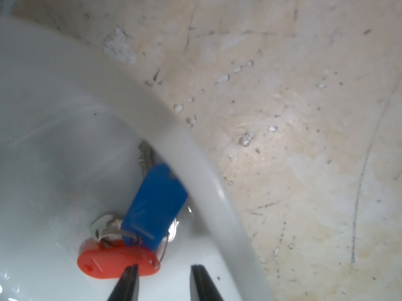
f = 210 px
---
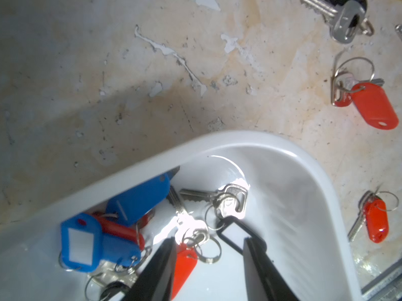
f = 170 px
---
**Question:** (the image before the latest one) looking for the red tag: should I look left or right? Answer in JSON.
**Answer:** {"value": "left"}

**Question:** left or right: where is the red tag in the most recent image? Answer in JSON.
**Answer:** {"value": "right"}

